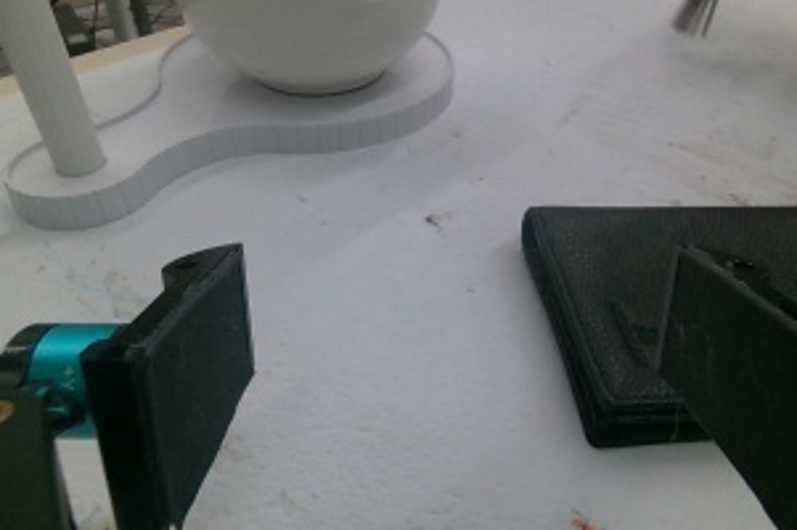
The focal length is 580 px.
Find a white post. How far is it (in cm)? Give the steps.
Position in the image: (56, 120)
Endpoints: (13, 70), (64, 48)
Size in the image = sqrt((64 - 13)^2 + (70 - 48)^2) = 56 px
True size: about 2.0 cm
Depth = focal length * true size / size in the image = 580 * 2.0 / 56 = 20.7 cm
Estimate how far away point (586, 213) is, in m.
0.223
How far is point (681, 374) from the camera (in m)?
0.100
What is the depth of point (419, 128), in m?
0.308
